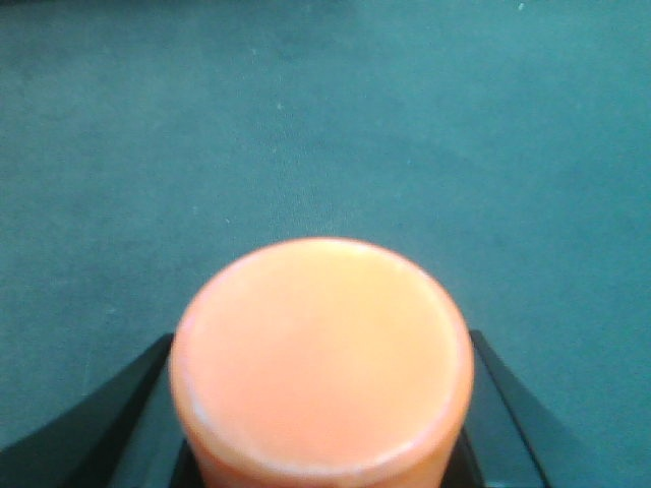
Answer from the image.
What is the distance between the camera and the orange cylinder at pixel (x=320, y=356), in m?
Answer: 0.078
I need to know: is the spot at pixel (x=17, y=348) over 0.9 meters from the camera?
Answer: No
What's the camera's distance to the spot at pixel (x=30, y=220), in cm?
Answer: 51.1
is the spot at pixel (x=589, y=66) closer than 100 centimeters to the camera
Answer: Yes
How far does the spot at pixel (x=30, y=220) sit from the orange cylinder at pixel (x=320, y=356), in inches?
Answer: 20.5
